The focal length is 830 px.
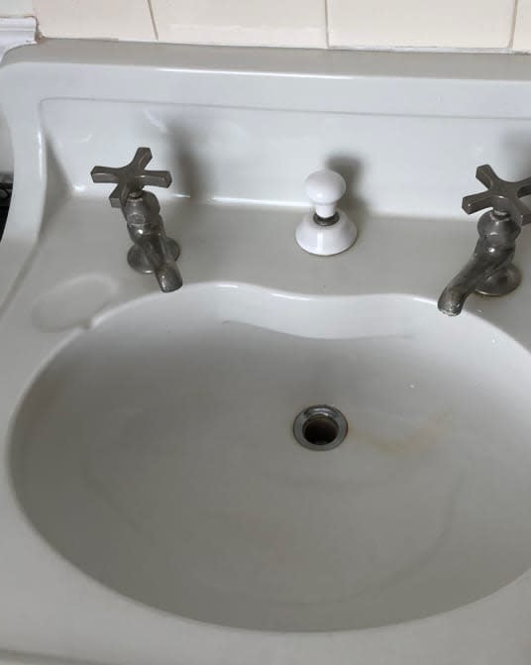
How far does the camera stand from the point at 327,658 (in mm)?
541

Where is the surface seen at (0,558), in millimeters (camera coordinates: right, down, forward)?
(-193, 164, 614)

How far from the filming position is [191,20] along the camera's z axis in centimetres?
75

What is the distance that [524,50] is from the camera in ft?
2.30

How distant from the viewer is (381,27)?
715 millimetres

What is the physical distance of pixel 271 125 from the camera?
77cm

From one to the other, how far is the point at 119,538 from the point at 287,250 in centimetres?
31

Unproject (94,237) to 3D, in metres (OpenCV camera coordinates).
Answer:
(-0.17, -0.10, 0.84)

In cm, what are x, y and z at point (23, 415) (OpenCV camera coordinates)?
(-20, 7, 71)

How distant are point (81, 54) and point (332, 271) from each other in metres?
0.31

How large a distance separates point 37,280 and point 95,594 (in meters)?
0.33

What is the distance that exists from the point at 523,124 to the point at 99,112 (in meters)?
0.40

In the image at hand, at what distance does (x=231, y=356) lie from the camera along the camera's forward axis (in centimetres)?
82

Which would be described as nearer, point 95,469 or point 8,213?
point 95,469

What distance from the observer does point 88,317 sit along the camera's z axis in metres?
0.77

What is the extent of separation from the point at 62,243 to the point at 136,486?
10.1 inches

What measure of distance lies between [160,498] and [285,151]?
34cm

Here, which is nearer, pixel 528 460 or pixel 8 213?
pixel 528 460

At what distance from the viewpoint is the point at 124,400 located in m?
0.79

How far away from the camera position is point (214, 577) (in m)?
0.69

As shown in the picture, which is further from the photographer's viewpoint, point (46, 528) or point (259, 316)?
point (259, 316)
